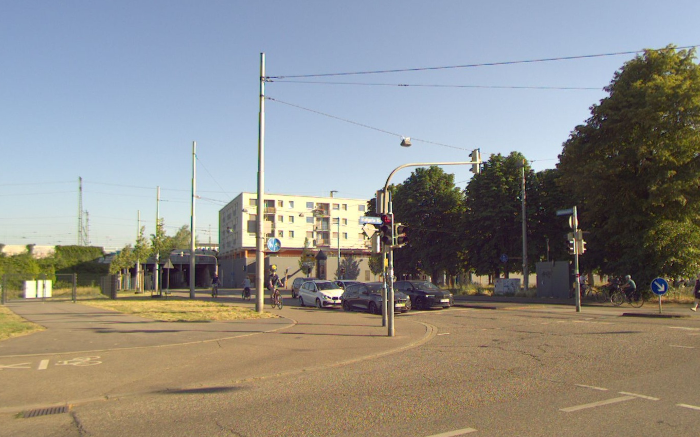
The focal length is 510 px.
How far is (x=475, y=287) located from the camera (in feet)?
137

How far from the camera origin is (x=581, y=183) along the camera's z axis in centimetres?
3598

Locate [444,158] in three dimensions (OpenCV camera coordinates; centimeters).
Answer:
(335, -201, 1793)

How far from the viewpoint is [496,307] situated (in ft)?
70.3

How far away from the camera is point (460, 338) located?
11.8 m

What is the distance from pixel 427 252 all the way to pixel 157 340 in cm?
4653

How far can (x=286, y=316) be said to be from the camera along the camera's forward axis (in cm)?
1714

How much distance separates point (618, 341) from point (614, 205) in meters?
25.1

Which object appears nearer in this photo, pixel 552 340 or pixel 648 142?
pixel 552 340

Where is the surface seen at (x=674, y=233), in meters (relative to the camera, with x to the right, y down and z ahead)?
(20.18, 0.90, 30.73)

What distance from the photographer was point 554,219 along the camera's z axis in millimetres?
48437

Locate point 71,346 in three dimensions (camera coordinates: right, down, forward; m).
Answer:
(-5.99, 2.66, 11.00)

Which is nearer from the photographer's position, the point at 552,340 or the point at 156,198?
the point at 552,340

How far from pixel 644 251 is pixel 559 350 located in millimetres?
27380

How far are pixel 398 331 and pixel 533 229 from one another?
1616 inches

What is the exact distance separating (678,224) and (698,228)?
532cm

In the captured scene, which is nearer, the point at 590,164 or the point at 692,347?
the point at 692,347

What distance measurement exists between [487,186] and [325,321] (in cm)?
3651

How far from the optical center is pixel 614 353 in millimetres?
8804

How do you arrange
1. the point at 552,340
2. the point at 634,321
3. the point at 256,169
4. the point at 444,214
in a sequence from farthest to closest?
1. the point at 444,214
2. the point at 256,169
3. the point at 634,321
4. the point at 552,340

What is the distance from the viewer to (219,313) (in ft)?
59.1

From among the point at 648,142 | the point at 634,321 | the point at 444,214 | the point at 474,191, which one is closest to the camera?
the point at 634,321

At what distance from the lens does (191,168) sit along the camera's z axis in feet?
115
